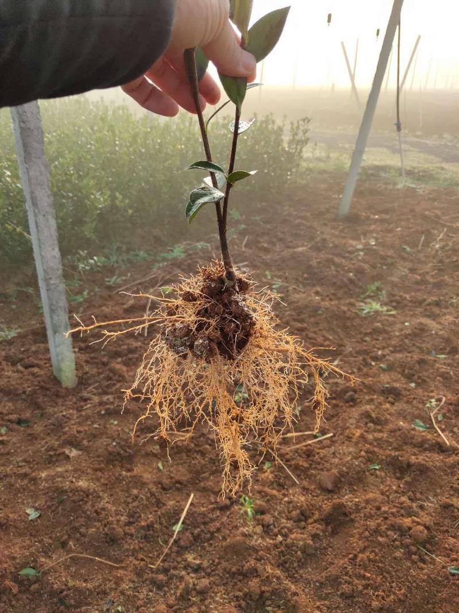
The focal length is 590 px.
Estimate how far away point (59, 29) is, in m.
0.768
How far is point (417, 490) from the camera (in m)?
1.426
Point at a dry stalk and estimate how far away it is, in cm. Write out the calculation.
Position in the image: (175, 532)
Edges: (155, 568), (194, 494)
Size in the image = sqrt((194 - 155)**2 + (568 - 494)**2) = 84 px
True size ~ 19.0 cm
Depth = focal length * true size / size in the image = 590 * 19.0 / 84 = 133.5 cm
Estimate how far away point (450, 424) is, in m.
1.622
